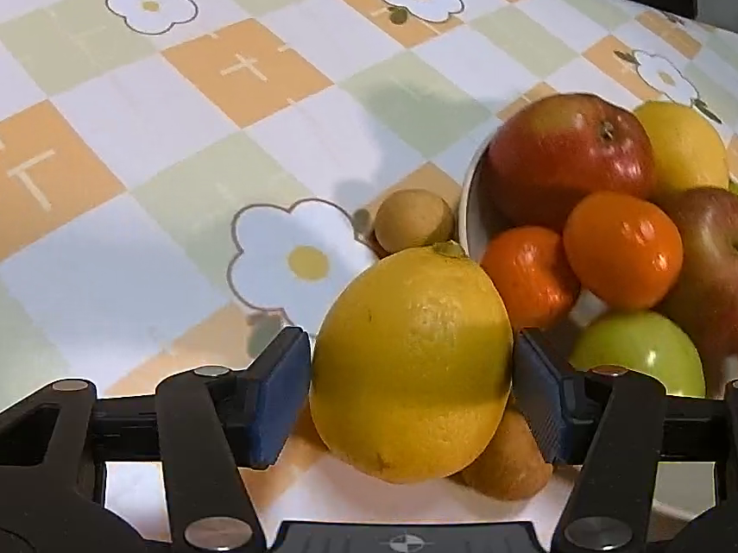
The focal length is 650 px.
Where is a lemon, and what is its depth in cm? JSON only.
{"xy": [413, 346], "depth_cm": 13.9}
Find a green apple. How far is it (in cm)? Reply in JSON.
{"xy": [644, 342], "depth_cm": 18.5}
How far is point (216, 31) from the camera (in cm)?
27.5
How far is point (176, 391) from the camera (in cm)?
9.6
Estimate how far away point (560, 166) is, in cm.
21.6
